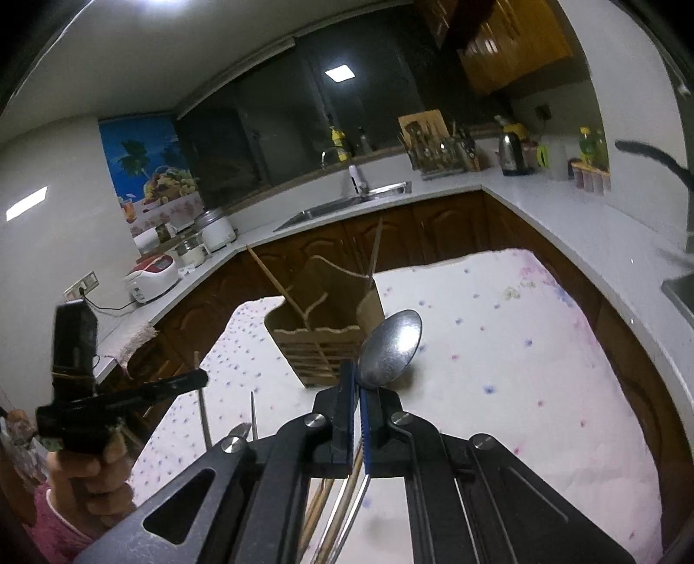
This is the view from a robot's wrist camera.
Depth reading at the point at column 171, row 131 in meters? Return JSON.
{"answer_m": 1.70}
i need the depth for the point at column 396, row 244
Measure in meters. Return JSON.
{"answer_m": 1.35}
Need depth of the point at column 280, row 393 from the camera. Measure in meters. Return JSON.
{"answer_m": 0.42}
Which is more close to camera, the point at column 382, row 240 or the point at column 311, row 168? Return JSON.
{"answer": "point at column 382, row 240"}
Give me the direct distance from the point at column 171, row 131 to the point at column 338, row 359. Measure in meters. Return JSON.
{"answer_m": 2.69}
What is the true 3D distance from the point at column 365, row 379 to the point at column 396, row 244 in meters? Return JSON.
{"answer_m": 1.30}
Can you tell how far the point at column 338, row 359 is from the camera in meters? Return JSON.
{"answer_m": 0.35}
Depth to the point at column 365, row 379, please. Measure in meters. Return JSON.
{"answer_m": 0.10}
